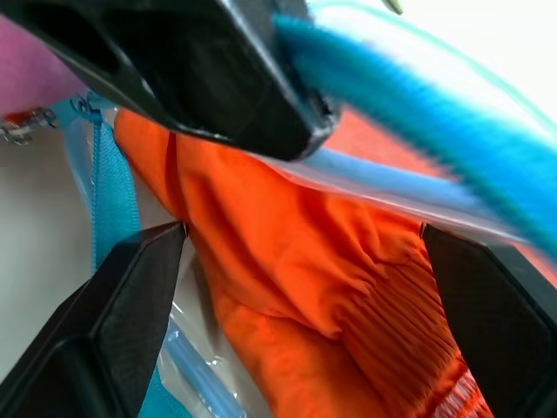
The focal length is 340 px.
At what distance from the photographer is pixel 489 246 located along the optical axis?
7.3 centimetres

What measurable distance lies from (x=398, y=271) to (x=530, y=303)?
4.3 centimetres

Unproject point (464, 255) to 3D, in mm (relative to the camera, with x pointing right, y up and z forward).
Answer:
(43, -11, 78)

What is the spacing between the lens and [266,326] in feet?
0.33

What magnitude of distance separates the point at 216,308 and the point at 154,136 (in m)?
0.05

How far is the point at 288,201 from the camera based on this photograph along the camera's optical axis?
0.346ft

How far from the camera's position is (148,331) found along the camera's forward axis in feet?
0.24

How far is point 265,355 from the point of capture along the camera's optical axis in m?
0.10

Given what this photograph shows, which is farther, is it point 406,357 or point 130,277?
point 406,357

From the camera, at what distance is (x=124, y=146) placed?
97 millimetres

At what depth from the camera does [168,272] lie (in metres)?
0.09

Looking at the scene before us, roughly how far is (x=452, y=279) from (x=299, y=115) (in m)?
0.06

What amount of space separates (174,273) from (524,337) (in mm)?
77

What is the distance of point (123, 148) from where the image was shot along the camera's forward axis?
97 millimetres

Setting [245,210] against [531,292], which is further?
[245,210]

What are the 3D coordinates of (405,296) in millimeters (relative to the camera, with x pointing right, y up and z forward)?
(37, -25, 98)

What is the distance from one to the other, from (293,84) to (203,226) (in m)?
0.06

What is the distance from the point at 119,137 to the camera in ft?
0.32

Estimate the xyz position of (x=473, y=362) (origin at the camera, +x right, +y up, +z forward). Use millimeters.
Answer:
(44, -34, 75)

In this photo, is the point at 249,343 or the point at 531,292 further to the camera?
the point at 249,343

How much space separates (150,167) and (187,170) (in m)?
0.01
